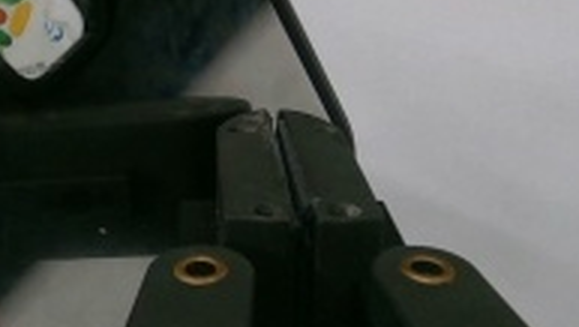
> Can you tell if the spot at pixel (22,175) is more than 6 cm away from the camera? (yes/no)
yes
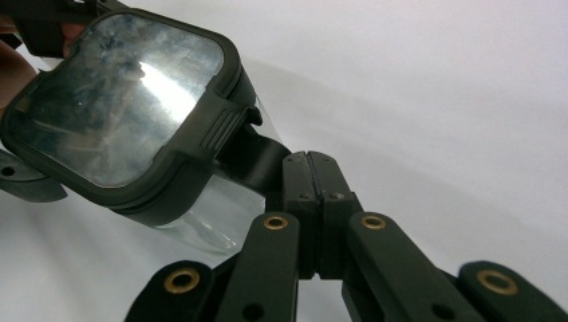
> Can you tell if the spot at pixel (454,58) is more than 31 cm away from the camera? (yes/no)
no
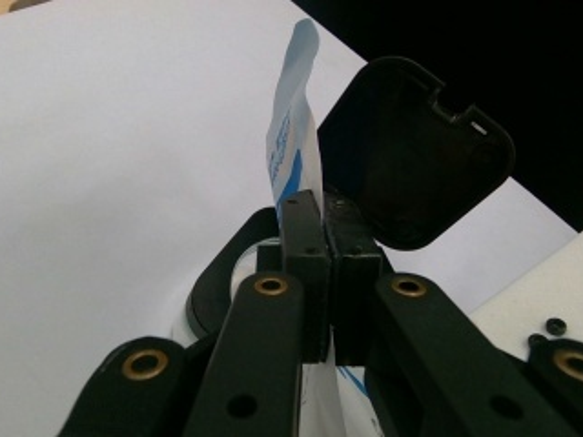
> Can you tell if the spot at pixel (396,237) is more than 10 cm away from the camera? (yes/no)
yes
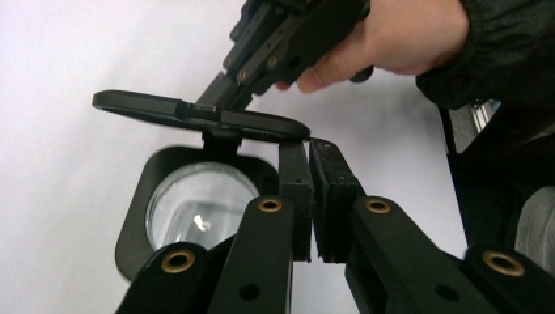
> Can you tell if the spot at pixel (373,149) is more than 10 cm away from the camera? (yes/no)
yes
